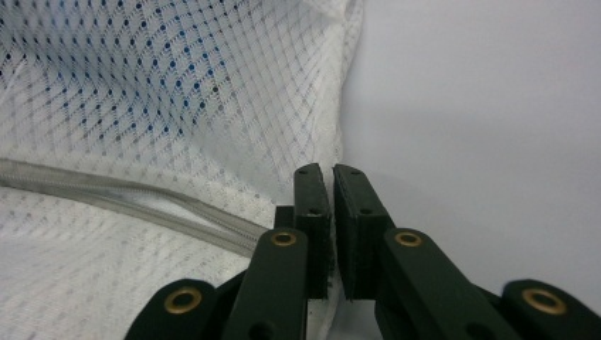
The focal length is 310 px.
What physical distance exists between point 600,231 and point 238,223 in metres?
0.125

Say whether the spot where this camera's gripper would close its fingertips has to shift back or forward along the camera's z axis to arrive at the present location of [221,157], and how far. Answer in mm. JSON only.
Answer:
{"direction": "forward", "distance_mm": 31}

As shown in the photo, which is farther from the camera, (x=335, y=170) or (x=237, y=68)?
(x=237, y=68)

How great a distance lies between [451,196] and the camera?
0.113 m

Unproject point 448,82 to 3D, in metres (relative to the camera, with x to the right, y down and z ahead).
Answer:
(0.070, -0.041, 0.143)

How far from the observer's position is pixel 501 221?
0.106m

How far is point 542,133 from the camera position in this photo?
0.123 m

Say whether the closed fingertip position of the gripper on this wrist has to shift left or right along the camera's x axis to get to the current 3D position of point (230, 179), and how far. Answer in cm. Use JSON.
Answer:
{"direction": "left", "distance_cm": 4.0}

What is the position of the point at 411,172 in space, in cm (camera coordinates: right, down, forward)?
(4.4, 0.1, 12.1)

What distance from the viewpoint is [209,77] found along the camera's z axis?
16.0 centimetres

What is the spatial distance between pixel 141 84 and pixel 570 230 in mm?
195

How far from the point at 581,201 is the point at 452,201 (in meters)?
0.043

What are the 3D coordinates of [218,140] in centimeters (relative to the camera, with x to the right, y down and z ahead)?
(-3.9, -1.4, 14.8)

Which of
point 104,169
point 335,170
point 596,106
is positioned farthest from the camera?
point 104,169

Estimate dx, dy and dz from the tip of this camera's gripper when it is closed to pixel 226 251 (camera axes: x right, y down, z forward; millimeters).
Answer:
(-38, 26, 9)

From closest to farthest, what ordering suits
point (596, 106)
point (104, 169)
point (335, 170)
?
point (335, 170) < point (596, 106) < point (104, 169)

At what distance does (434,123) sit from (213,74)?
111 millimetres

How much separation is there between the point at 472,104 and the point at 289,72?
88 mm

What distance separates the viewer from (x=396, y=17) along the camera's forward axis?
0.571 feet

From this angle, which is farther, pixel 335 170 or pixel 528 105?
pixel 528 105

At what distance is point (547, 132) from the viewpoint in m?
0.123

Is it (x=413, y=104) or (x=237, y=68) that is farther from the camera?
(x=237, y=68)

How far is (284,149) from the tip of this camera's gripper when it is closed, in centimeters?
3.2

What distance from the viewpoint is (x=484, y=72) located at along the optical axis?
14.5 centimetres

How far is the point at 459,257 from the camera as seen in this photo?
101mm

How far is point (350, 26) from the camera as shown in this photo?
0.166 m

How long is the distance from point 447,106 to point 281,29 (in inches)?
3.66
